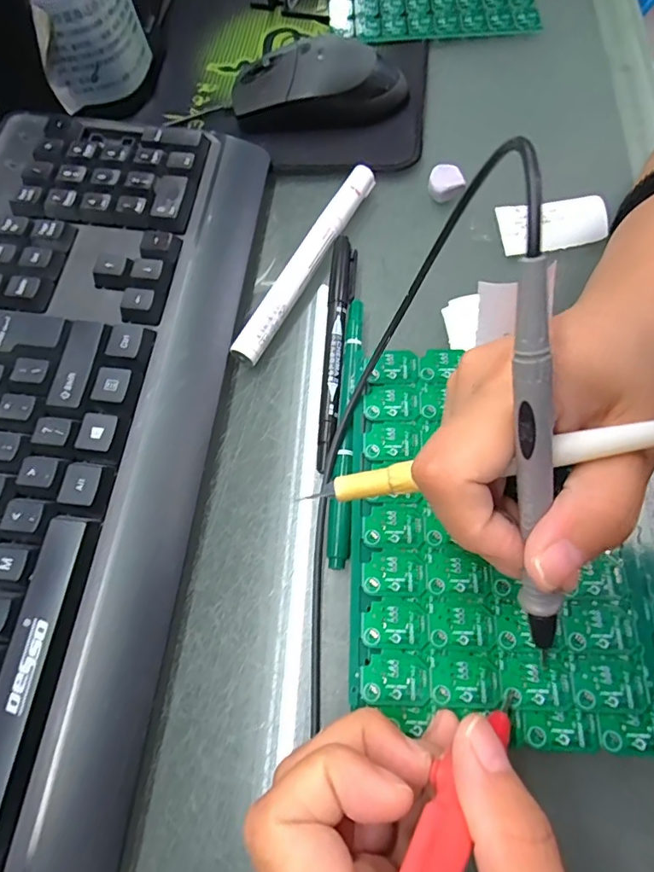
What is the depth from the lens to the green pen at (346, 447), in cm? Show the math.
Opposite edges: (360, 300), (336, 569)
Actual size parallel to the image plane ≈ 13.0 cm
Apparent size = √((360 - 336)² + (569 - 300)²) = 270 px
Focal length ≈ 500 px
Distance from the camera = focal length × actual size / apparent size = 500 × 13.0 / 270 = 24.1 cm
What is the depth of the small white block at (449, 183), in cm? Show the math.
Opposite edges: (444, 163), (444, 203)
Actual size parallel to the image plane ≈ 2.4 cm
Apparent size = 203 - 163 = 40 px
Distance from the camera = focal length × actual size / apparent size = 500 × 2.4 / 40 = 30.0 cm
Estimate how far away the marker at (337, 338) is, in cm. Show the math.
Opposite edges: (343, 236), (323, 472)
Actual size parallel to the image plane ≈ 12.3 cm
Apparent size = √((343 - 323)² + (472 - 236)²) = 237 px
Distance from the camera = focal length × actual size / apparent size = 500 × 12.3 / 237 = 25.9 cm
